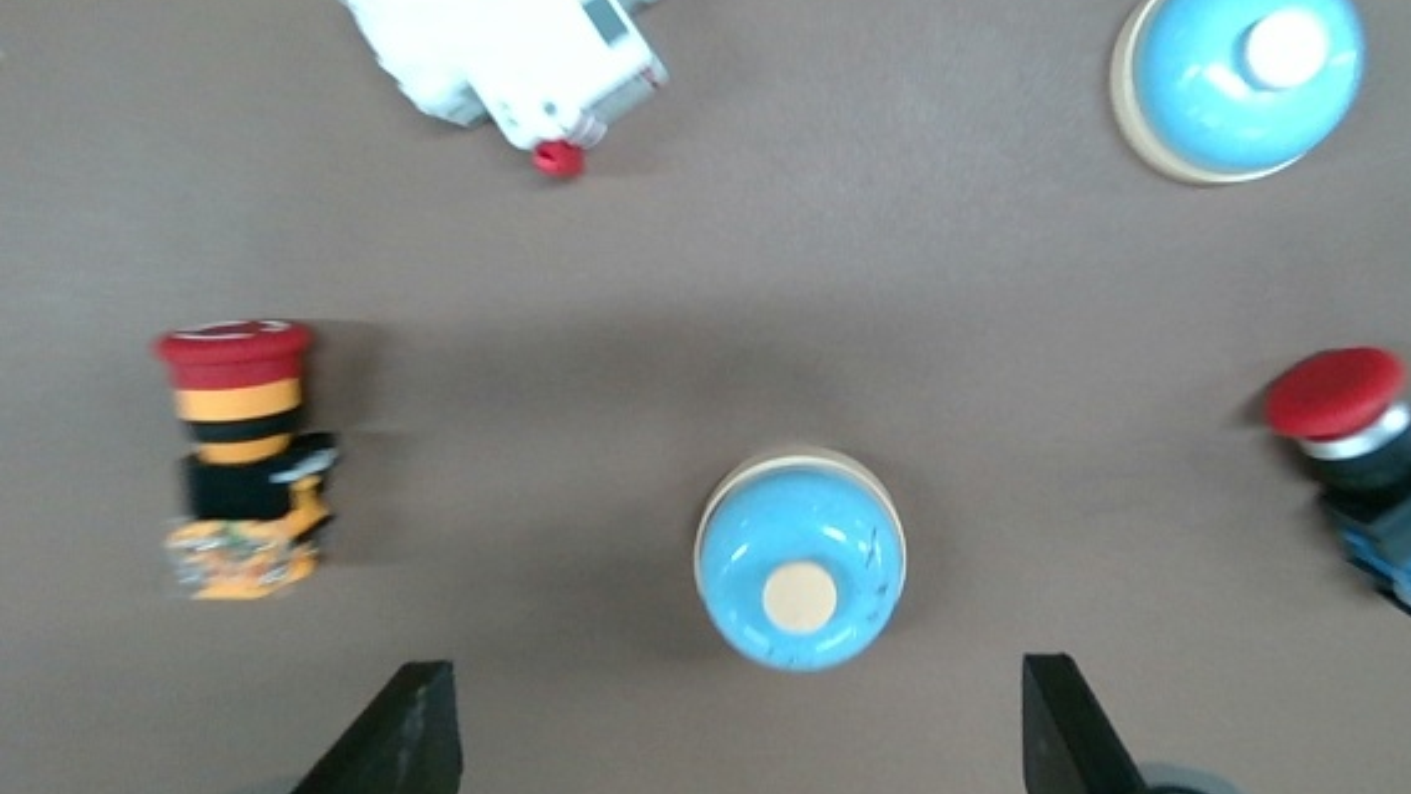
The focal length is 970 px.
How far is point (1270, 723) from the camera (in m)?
0.305
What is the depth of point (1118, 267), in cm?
29.3
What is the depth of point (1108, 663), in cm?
30.4
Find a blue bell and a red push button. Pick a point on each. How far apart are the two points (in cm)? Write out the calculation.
Blue bell: pixel (802, 563), depth: about 26.4 cm
Red push button: pixel (1389, 464), depth: about 26.6 cm
Difference in the image plane: about 16.6 cm
Depth difference = 26.6 - 26.4 = 0.2 cm
Distance = sqrt(difference in the image plane^2 + depth difference^2) = sqrt(16.6^2 + 0.2^2) = 16.6 cm
